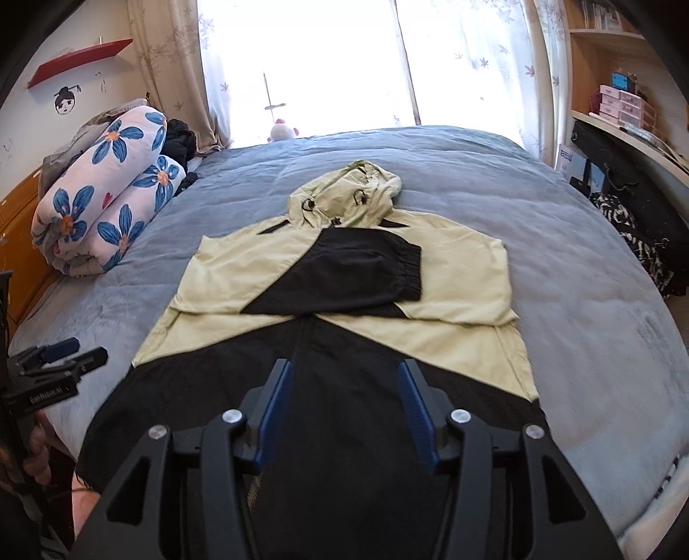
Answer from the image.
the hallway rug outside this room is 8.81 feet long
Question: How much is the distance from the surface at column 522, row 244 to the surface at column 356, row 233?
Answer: around 31.5 cm

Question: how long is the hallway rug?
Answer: 8.81 feet

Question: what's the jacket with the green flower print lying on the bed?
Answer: the jacket on the bed has no flower print, it's plain pale yellow and black.

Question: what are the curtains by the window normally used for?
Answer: blocking light and giving privacy

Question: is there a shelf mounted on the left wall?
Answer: yes, there is

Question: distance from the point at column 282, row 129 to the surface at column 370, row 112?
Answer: around 47.4 cm

